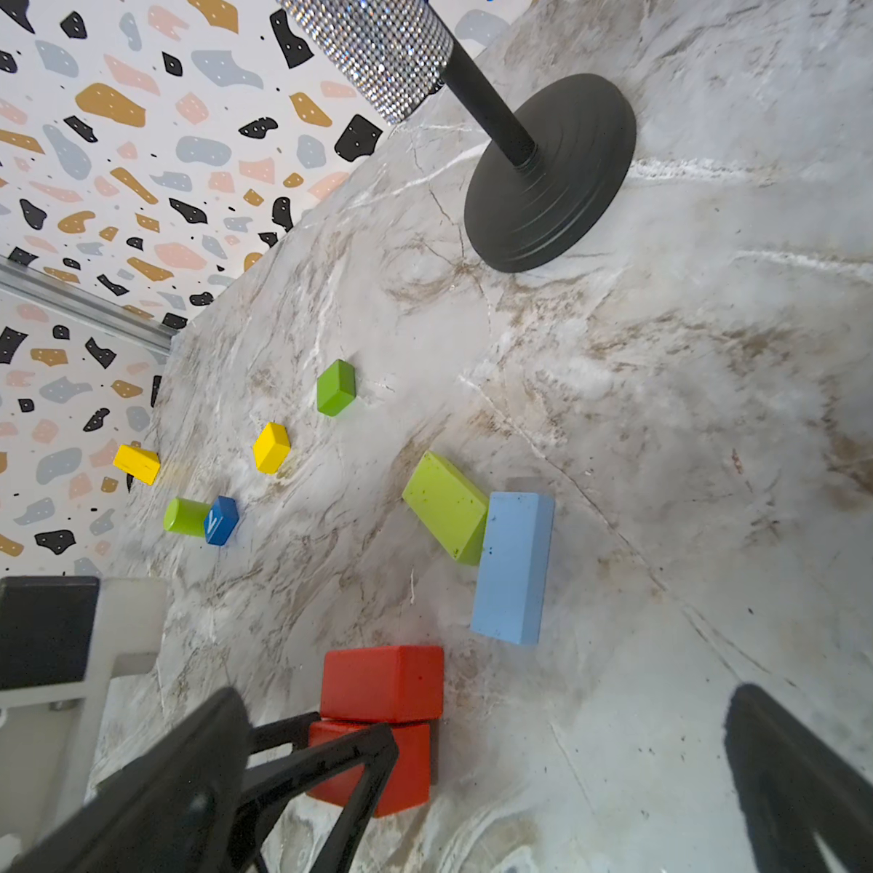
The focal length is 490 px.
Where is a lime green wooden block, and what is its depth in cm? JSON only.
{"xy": [443, 498], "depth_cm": 25.6}
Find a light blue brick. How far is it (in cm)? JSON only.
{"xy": [511, 586], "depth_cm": 21.3}
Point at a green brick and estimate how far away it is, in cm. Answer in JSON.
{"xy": [336, 392], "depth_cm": 36.3}
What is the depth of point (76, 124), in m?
0.511
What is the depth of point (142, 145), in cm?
53.0
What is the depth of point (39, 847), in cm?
6.1
